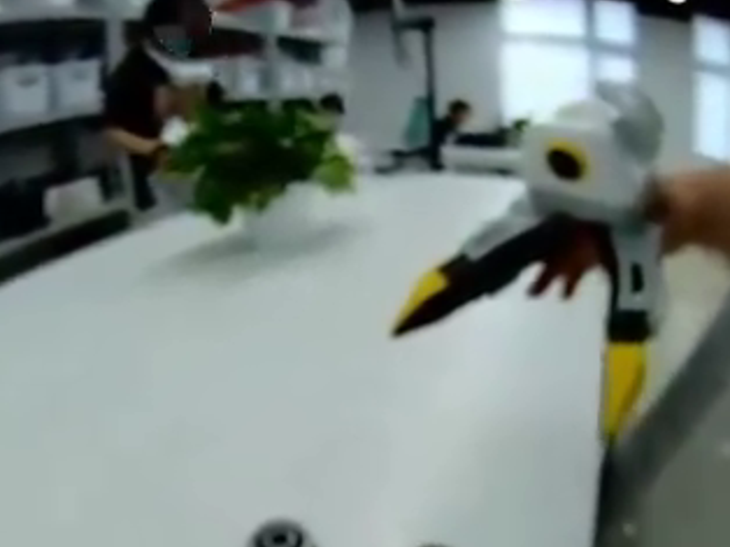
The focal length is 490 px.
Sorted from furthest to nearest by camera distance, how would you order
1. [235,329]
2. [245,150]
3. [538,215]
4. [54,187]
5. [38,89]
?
1. [54,187]
2. [38,89]
3. [245,150]
4. [235,329]
5. [538,215]

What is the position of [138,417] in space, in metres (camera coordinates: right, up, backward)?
(-0.216, -0.131, -0.421)

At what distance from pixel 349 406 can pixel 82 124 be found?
2.951 meters

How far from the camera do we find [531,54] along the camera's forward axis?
15.138ft

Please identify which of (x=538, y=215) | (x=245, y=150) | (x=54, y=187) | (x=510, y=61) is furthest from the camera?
(x=510, y=61)

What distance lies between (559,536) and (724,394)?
151 mm

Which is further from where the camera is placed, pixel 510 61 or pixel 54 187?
pixel 510 61

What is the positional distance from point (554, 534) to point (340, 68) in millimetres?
4774

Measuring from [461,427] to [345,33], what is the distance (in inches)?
190.68

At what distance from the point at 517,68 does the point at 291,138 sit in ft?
15.195

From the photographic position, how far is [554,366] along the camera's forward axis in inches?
19.29

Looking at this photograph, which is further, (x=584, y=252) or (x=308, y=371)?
(x=308, y=371)

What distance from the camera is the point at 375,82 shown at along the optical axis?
202.74 inches

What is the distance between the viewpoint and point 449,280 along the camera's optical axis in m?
0.305

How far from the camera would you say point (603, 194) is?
0.829 feet

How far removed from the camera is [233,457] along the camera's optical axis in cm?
36.5

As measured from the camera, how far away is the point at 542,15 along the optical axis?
175.28 inches

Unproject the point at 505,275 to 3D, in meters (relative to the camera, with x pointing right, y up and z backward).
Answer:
(0.089, 0.001, -0.307)

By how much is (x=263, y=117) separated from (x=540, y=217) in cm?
69.4

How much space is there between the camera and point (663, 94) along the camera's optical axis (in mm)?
4140

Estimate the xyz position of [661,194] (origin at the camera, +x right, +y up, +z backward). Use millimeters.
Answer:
(185, 60, -271)

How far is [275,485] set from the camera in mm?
334

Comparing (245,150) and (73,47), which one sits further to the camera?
(73,47)
